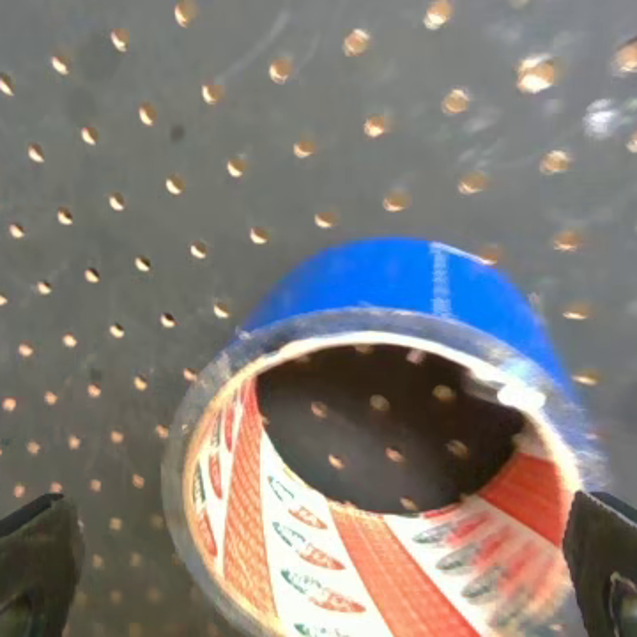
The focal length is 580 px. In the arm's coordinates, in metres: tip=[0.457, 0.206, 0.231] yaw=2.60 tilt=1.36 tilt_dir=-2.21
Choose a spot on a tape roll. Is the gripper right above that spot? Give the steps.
Tape roll: at (400, 303)
Where the gripper would land: (242, 603)
Error right in the picture ≈ 0.003 m
Error up in the picture ≈ 0.025 m
Picture right, in the arm's axes = (cos(yaw), sin(yaw)) = (cos(2.60), sin(2.60)) = (-0.857, 0.516)
Picture up, in the arm's axes = (-sin(yaw), cos(yaw)) = (-0.516, -0.857)
Move = error right × picture right + error up × picture up = 0.003 × (-0.857, 0.516) + 0.025 × (-0.516, -0.857) = (-0.015, -0.020) m
Goal = tip + move = (0.457, 0.206) + (-0.015, -0.020) = (0.442, 0.186) m
Distance to move = √((-0.015)² + (-0.020)²) = 0.025 m
Lined up (within 0.02 m)? 0.025 ≥ 0.02, so no
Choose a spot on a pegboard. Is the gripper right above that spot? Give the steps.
Pegboard: at (27, 177)
Where the gripper would land: (242, 603)
Error right in the picture ≈ -0.082 m
Error up in the picture ≈ 0.092 m
Picture right, in the arm's axes = (cos(yaw), sin(yaw)) = (cos(2.60), sin(2.60)) = (-0.857, 0.516)
Picture up, in the arm's axes = (-sin(yaw), cos(yaw)) = (-0.516, -0.857)
Move = error right × picture right + error up × picture up = -0.082 × (-0.857, 0.516) + 0.092 × (-0.516, -0.857) = (0.023, -0.121) m
Goal = tip + move = (0.457, 0.206) + (0.023, -0.121) = (0.480, 0.085) m
Distance to move = √(0.023² + (-0.121)²) = 0.123 m
Lined up (within 0.02 m)? 0.123 ≥ 0.02, so no
